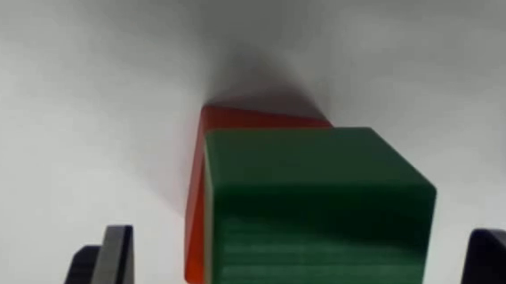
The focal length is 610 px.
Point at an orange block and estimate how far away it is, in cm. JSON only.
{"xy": [224, 114], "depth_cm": 22.5}
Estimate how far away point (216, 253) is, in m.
0.141
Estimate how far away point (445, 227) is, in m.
0.249
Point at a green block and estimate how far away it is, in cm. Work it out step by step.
Location: (318, 199)
Edge pixels: (206, 247), (427, 247)
Span in the image = 427 - 206 = 221 px
Actual span ≈ 5.0 cm
Distance from the camera = focal length × actual span / span in the image = 610 × 5.0 / 221 = 13.8 cm
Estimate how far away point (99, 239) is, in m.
0.251
